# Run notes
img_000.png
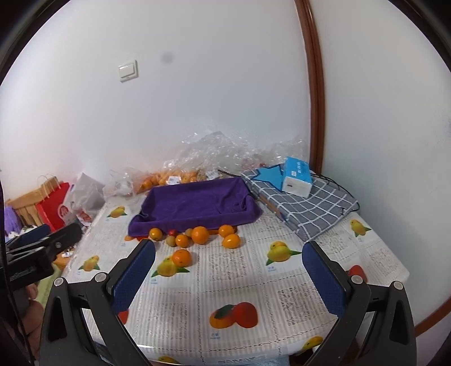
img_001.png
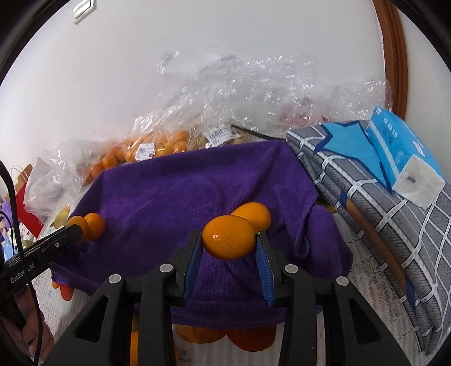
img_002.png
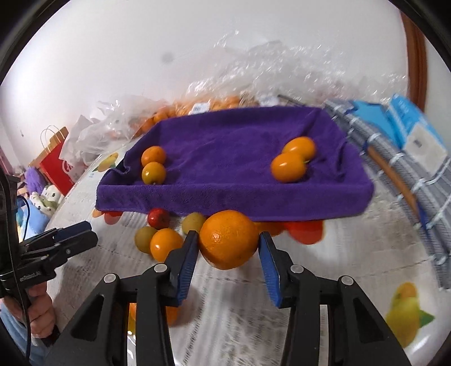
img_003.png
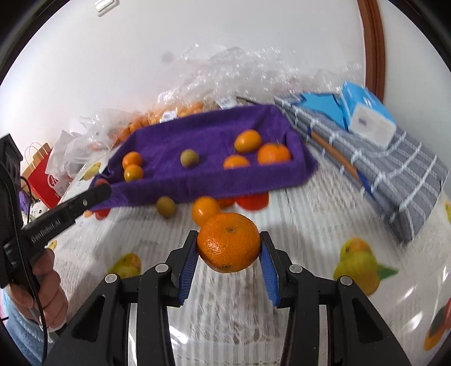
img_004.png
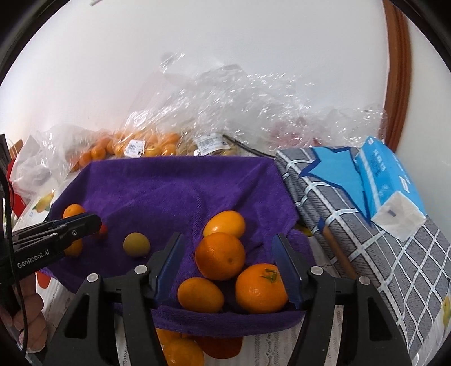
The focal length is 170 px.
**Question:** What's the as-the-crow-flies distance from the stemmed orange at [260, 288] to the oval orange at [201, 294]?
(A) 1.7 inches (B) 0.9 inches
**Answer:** A

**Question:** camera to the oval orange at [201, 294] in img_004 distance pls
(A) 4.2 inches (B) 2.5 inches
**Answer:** A

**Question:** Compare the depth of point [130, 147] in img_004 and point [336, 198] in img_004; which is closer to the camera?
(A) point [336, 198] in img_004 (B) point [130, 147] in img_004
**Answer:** A

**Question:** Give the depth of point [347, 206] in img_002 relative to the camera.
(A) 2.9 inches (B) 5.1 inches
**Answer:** B

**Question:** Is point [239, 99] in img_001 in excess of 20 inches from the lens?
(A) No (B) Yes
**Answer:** A

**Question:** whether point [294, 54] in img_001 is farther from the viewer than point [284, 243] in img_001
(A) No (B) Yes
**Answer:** B

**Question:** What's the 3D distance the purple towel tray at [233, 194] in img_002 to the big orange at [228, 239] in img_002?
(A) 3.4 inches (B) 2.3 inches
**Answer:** B

